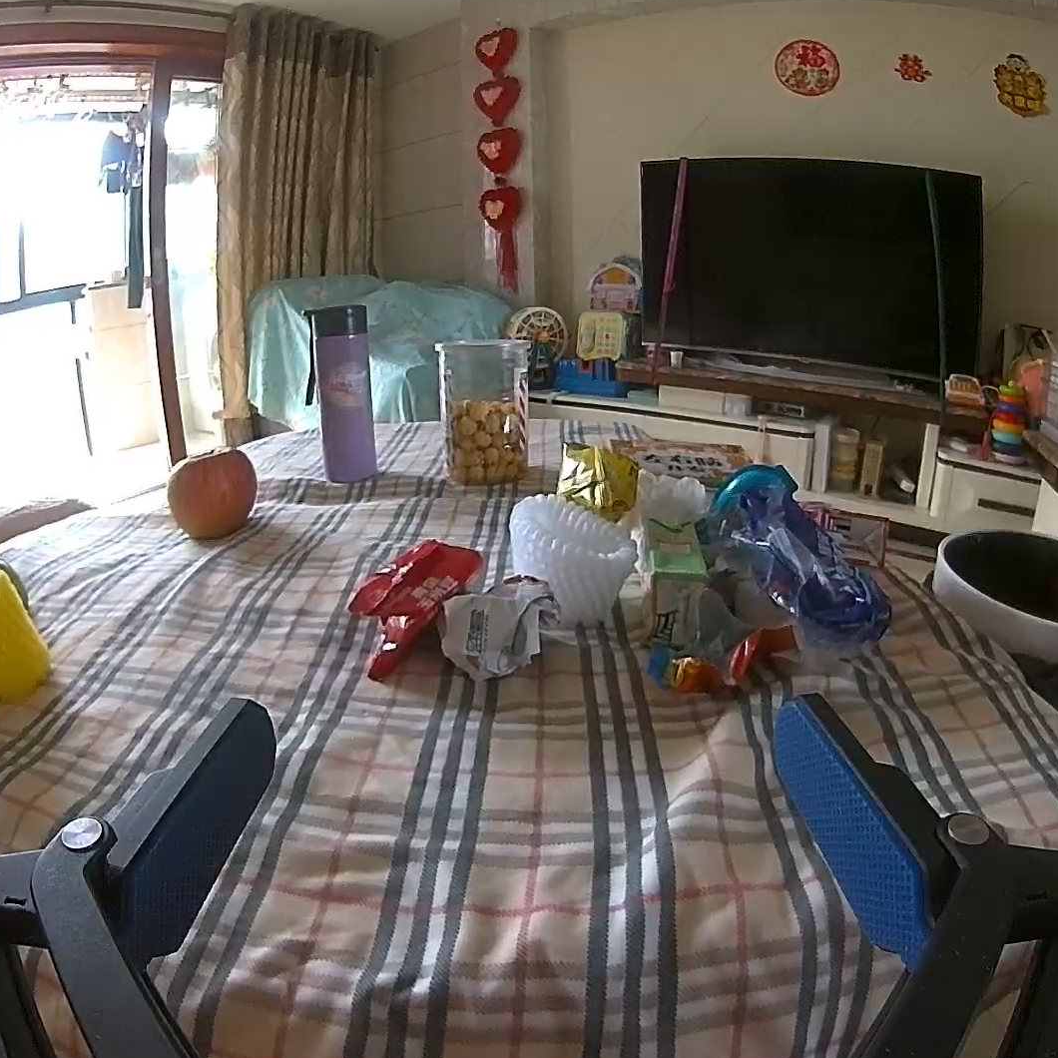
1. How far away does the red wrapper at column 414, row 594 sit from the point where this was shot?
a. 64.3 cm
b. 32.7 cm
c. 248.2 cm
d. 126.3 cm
b.
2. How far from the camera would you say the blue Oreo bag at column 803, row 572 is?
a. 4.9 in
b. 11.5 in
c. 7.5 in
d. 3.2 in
b.
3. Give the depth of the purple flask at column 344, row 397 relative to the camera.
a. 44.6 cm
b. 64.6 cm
b.
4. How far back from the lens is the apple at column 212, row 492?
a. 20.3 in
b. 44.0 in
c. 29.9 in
a.
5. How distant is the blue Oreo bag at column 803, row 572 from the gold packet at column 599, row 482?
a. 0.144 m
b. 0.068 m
a.
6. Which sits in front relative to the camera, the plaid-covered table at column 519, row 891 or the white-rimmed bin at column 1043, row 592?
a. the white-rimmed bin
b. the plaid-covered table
b.
